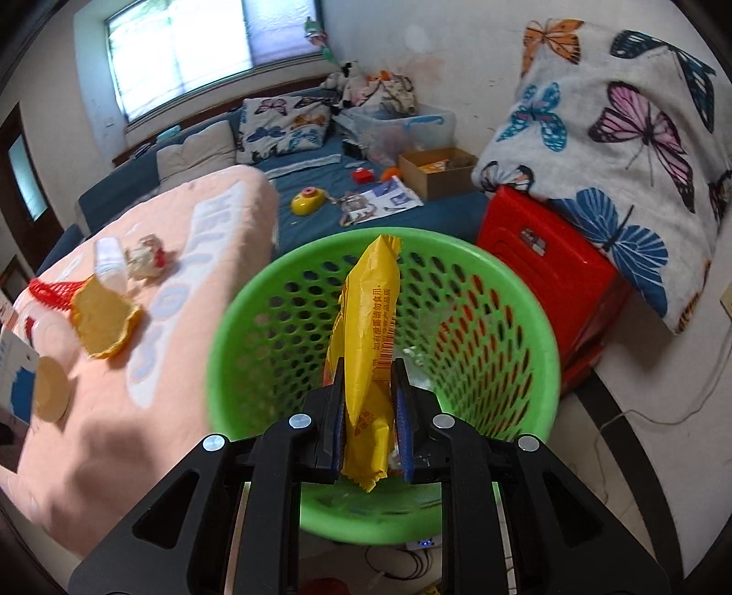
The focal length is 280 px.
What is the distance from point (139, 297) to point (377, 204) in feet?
2.544

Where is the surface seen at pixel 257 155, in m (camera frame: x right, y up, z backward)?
(-0.687, 0.862, -1.491)

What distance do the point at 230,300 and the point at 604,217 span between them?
0.485m

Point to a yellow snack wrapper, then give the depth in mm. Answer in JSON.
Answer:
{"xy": [368, 347], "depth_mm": 92}

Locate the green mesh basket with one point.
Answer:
(256, 320)

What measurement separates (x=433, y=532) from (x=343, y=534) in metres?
0.048

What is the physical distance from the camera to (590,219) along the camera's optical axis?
304 mm

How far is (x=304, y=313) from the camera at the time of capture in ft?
0.998

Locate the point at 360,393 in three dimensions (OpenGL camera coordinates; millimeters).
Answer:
(-3, -32, -87)

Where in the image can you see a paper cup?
(50,389)

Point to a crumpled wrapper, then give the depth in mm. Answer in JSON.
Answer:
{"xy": [146, 261], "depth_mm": 253}

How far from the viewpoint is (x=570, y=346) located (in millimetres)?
385

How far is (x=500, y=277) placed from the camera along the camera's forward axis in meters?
0.235

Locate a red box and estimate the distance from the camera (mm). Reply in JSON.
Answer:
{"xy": [549, 284], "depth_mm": 386}

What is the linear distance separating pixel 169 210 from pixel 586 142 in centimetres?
76.0

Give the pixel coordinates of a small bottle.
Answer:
(109, 261)

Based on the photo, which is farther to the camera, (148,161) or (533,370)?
(148,161)

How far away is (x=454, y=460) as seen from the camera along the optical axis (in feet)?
0.197

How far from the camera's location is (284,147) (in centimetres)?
147.8

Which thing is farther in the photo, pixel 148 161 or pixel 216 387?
pixel 148 161

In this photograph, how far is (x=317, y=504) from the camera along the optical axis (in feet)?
0.427

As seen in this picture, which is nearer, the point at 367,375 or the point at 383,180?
the point at 367,375

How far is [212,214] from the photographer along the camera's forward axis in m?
0.378
